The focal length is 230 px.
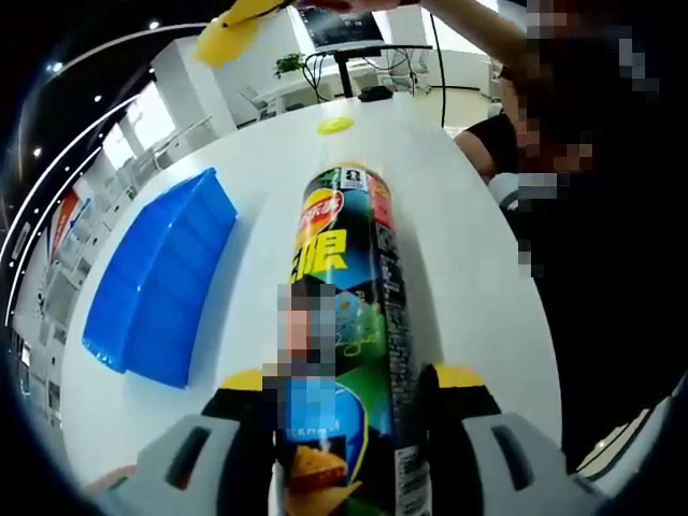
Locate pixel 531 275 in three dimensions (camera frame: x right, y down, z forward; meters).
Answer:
(0.146, 0.011, 0.140)

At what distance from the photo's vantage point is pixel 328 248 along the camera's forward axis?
0.103 metres

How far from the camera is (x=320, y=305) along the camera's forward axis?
0.287 feet

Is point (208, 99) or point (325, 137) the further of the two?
point (208, 99)

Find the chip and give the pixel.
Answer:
(228, 38)

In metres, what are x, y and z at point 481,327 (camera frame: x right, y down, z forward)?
(0.086, 0.043, 0.128)

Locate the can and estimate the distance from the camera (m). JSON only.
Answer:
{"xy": [346, 290], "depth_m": 0.091}

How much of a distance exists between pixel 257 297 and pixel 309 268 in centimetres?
10.4

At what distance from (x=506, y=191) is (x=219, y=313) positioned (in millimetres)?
471

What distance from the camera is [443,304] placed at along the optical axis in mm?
145

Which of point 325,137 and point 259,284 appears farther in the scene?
point 325,137

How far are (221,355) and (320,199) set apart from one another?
14.6 centimetres

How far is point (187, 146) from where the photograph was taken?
7.054ft

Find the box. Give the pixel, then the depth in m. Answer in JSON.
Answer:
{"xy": [161, 280], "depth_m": 0.134}

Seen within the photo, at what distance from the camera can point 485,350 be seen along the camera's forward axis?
118 mm

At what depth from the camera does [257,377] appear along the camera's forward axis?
8.5 cm

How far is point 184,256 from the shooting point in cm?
16.6

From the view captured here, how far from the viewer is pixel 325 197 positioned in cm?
12.7

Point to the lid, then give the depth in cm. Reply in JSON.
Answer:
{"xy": [335, 125], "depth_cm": 37.6}

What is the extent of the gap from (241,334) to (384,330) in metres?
0.132
